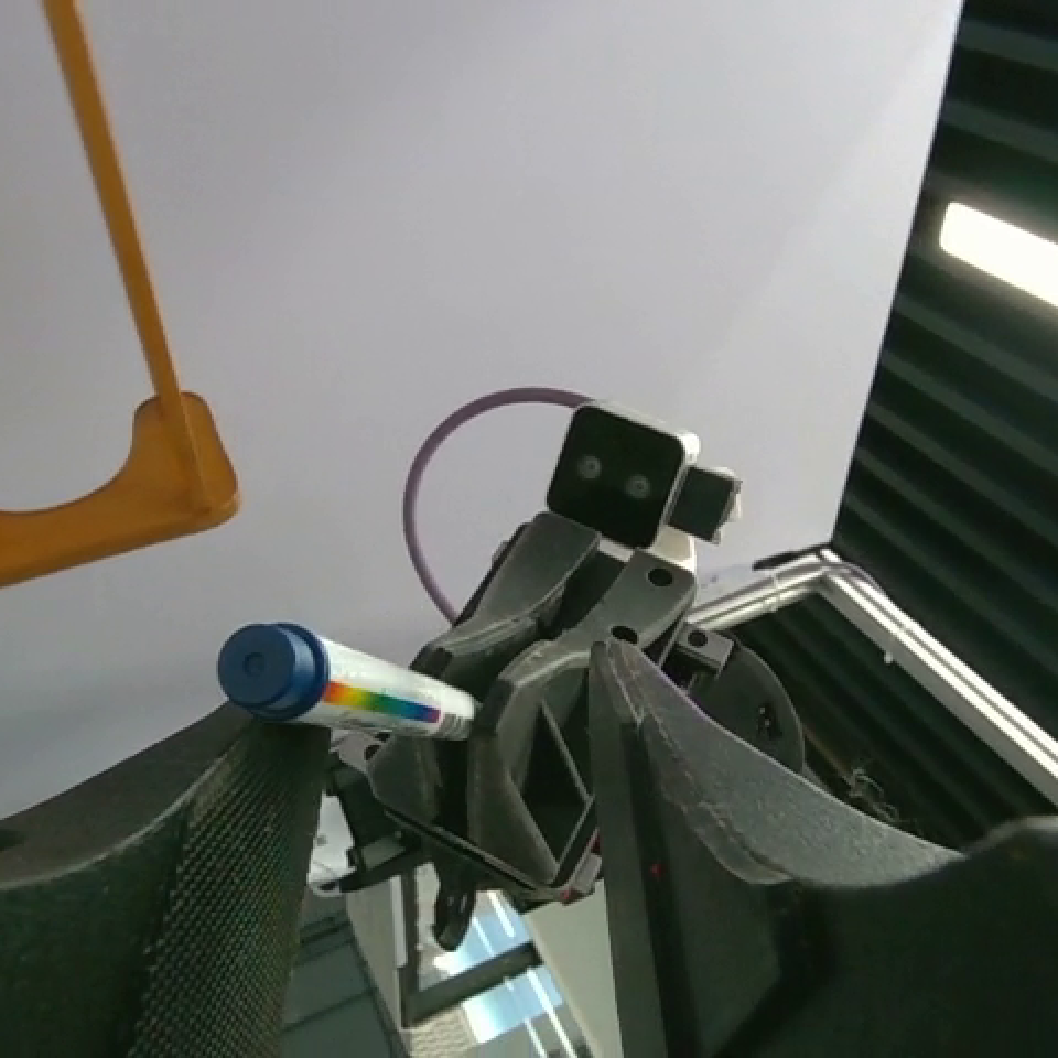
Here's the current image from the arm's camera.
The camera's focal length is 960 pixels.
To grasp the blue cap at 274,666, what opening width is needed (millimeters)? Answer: roughly 11 millimeters
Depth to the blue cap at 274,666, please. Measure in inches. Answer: roughly 4 inches
